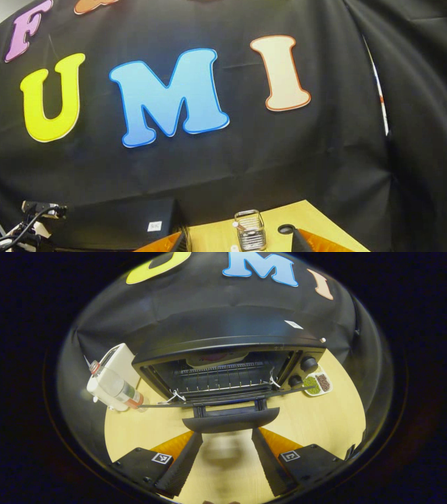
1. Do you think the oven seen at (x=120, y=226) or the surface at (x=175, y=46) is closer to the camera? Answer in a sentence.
The oven seen at (x=120, y=226) is nearer the lens.
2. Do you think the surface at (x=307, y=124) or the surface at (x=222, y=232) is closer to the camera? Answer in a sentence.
The surface at (x=222, y=232) is nearer the lens.
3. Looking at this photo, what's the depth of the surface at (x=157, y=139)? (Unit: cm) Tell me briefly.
Looks like 67.9 centimeters.
